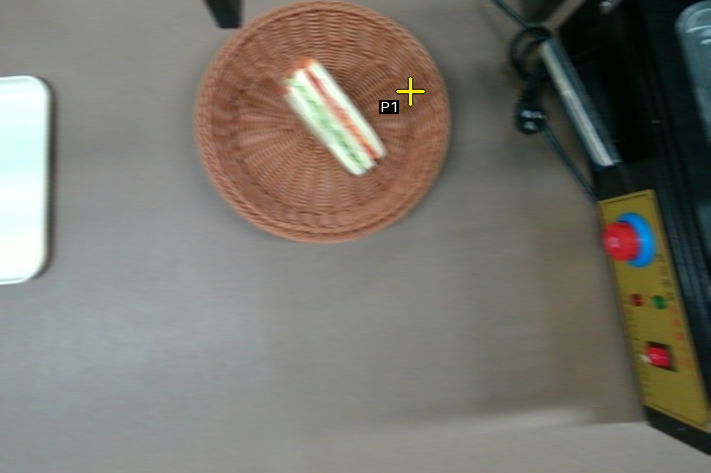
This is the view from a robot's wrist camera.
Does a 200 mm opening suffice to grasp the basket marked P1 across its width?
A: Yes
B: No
B
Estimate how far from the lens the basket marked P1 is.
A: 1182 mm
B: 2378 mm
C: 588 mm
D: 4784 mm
C
